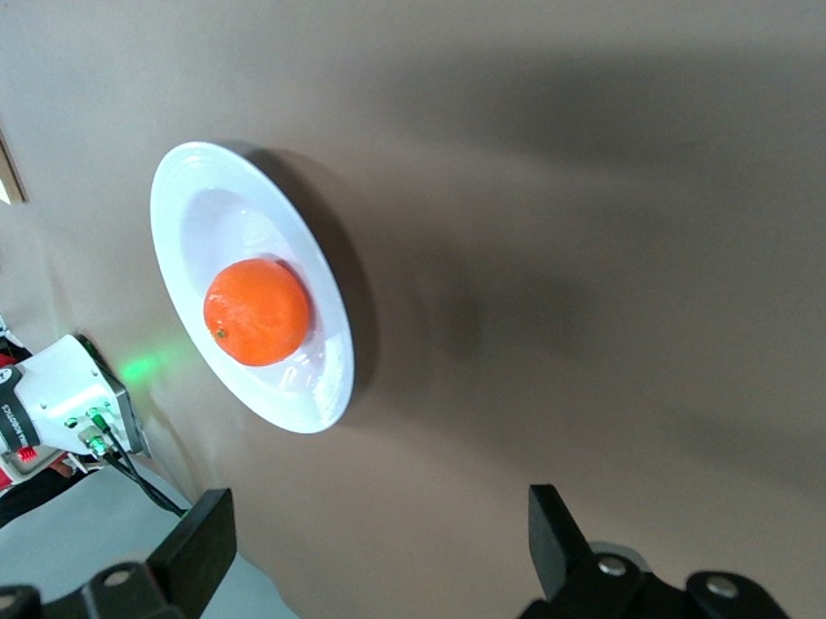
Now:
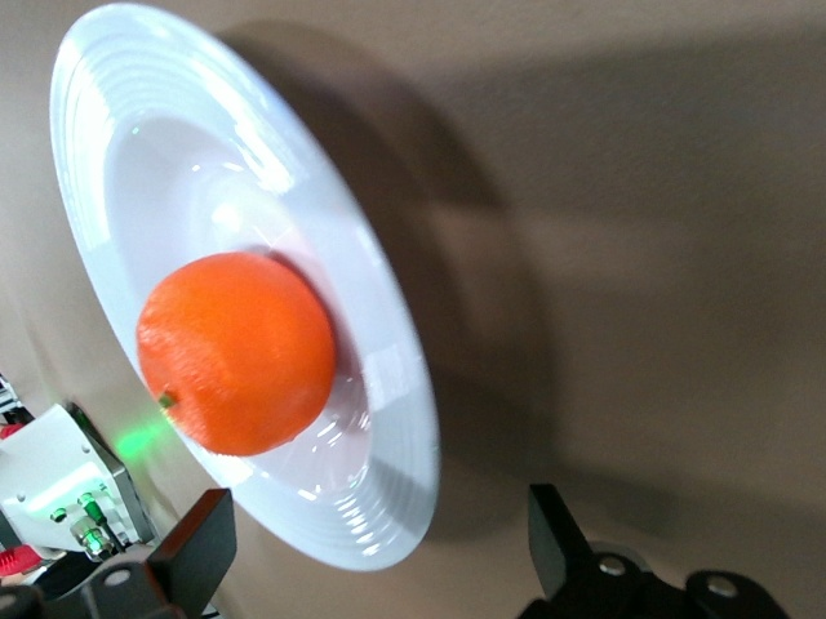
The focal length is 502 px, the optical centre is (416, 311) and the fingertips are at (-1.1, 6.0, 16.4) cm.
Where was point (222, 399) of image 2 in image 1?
[252, 336]
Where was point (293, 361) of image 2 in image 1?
[288, 320]
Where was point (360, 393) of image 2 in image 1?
[320, 339]
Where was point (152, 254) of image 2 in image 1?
[201, 250]
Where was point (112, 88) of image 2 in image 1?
[192, 175]
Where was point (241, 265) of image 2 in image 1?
[264, 267]
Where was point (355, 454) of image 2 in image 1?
[314, 371]
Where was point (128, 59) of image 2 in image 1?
[203, 164]
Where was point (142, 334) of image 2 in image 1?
[209, 299]
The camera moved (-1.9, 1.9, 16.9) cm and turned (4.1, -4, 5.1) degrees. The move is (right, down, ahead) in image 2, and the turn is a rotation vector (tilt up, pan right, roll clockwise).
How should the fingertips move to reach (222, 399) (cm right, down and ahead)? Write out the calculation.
In image 1: (252, 336)
Lens distortion: small
With the camera's turn undone = (252, 336) rotated by (-4.1, 4, -5.1) degrees = (293, 384)
Shift in x = 293 - 222 = 71 px
Pixels from centre = 293 - 416 = -123 px
Depth = (focal length · move right - pixels from centre · move ahead) / shift = (502 · (-1.9) - (-123) · 16.9) / 71 = (-953.8 - (-2078.7)) / 71 = 1124.9 / 71 = 15.8 cm
Right of the camera = (x - centre x) · depth / focal length = (222 - 416) · 15.8 / 502 = -6.1 cm
Down from the camera = (y - centre y) · depth / focal length = (399 - 311) · 15.8 / 502 = 2.8 cm
Offset = (right, down, depth) - fingertips = (-6.1, 2.8, 15.8) - (-1.1, 6.0, 16.4) = (-5.0, -3.2, -0.6) cm
Would closing now pinch that exact spot? no
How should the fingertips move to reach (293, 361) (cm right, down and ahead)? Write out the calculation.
In image 1: (288, 320)
Lens distortion: small
With the camera's turn undone = (288, 320) rotated by (-4.1, 4, -5.1) degrees = (327, 365)
Shift in x = 327 - 293 = 34 px
Pixels from centre = 327 - 416 = -89 px
Depth = (focal length · move right - pixels from centre · move ahead) / shift = (502 · (-1.9) - (-89) · 16.9) / 34 = (-953.8 - (-1504.1)) / 34 = 550.3 / 34 = 16.2 cm
Right of the camera = (x - centre x) · depth / focal length = (293 - 416) · 16.2 / 502 = -4.0 cm
Down from the camera = (y - centre y) · depth / focal length = (361 - 311) · 16.2 / 502 = 1.6 cm
Offset = (right, down, depth) - fingertips = (-4.0, 1.6, 16.2) - (-1.1, 6.0, 16.4) = (-2.9, -4.4, -0.2) cm
Would closing now pinch that exact spot? no
